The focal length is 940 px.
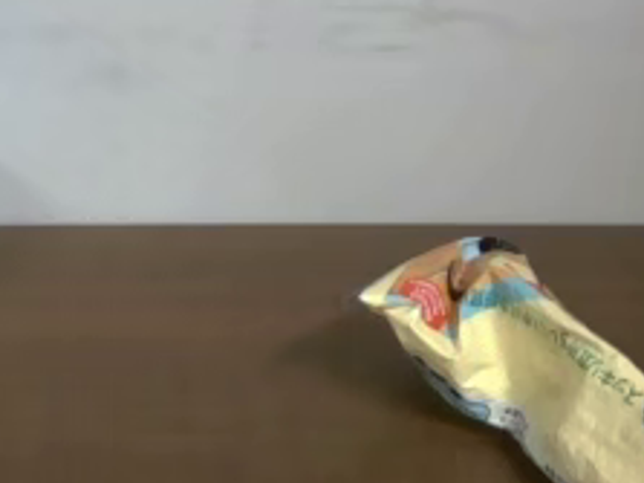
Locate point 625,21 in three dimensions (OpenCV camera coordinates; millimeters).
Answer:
(182, -132, 613)

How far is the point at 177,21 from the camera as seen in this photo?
589 mm

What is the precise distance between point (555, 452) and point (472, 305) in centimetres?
7.4

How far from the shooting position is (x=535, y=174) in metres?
0.65

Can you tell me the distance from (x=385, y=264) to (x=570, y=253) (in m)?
0.12

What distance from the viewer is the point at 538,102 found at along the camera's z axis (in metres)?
0.63

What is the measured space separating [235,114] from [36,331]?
20.1 centimetres

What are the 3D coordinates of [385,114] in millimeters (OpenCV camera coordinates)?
(38, -80, 623)

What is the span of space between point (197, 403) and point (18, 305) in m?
0.15

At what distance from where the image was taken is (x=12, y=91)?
596mm

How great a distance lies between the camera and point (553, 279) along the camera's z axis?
0.58 meters

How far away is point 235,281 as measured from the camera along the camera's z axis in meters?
0.56

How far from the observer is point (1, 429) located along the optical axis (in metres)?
0.41

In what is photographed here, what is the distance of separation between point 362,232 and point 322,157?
5.7 cm

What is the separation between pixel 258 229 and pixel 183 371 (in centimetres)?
18.4

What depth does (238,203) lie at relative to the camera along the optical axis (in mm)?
638

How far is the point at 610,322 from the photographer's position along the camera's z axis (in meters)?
0.53

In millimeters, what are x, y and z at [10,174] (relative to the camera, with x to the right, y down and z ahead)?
(-210, -44, 616)
